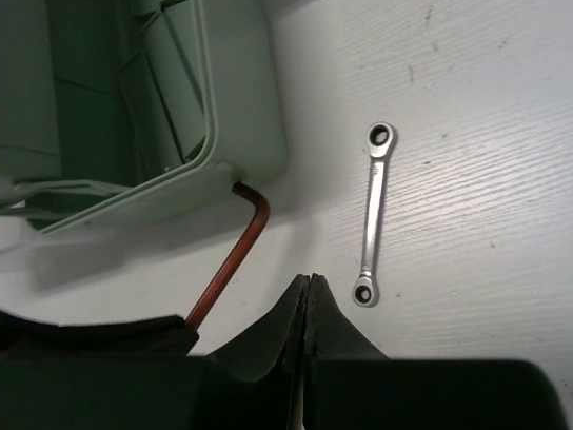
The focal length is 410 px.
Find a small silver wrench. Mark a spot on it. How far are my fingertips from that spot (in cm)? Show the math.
Where the fingertips would meet: at (311, 284), depth: about 14.9 cm
Small silver wrench: at (381, 134), depth: about 31.4 cm
Forward = object depth - fingertip depth = 31.4 - 14.9 = 16.5 cm
Right of the fingertips: about 4.7 cm
Down from the fingertips: about -9.6 cm
Distance = sqrt(forward^2 + right^2 + down^2) = sqrt(16.5^2 + 4.7^2 + (-9.6)^2) = 19.7 cm
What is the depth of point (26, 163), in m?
0.285
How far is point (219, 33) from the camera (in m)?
0.281
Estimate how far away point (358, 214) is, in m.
0.321
